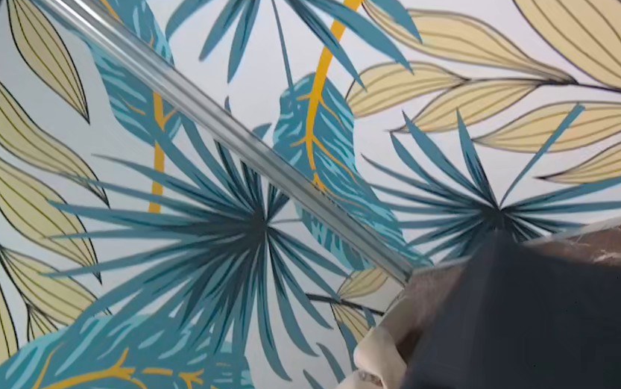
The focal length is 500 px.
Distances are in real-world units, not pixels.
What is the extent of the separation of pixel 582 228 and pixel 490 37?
10.67 inches

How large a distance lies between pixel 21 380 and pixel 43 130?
1.018ft

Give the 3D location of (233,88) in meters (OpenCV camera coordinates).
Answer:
(-0.101, -0.142, 0.848)

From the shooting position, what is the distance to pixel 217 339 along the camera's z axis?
0.84 m

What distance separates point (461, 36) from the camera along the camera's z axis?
0.54 m

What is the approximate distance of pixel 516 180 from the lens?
0.64 metres

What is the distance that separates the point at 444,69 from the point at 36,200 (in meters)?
0.56

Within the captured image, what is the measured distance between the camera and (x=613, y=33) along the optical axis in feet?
1.43

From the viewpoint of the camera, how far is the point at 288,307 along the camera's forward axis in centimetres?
89.6

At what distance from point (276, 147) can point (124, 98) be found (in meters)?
0.22

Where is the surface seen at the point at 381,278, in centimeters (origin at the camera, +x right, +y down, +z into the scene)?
(14.2, 15.3, 98.3)

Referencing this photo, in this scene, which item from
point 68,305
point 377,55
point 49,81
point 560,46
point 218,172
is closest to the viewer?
point 560,46

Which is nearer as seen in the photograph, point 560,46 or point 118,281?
point 560,46

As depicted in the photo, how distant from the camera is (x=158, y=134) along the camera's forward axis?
2.896ft

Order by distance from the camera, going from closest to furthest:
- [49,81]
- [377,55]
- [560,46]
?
1. [560,46]
2. [377,55]
3. [49,81]

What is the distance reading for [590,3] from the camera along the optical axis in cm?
43.3

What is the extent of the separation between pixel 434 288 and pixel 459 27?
429mm

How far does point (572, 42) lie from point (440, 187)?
1.010 feet

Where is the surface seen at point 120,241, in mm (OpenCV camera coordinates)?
(-257, 70, 820)

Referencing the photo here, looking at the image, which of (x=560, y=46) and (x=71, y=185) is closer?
(x=560, y=46)

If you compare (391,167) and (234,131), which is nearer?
(391,167)

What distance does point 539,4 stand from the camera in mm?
466

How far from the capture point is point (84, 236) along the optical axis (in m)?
0.81
